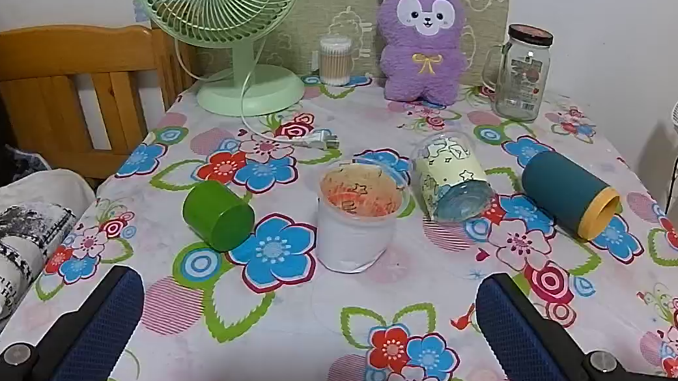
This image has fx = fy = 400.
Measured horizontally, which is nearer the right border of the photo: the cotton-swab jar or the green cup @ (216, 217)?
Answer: the cotton-swab jar
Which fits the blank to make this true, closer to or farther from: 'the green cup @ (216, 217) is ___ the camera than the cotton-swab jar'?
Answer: closer to
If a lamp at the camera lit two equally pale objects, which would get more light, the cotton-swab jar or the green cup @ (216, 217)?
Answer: the green cup
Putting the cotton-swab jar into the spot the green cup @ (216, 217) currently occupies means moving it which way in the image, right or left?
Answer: left
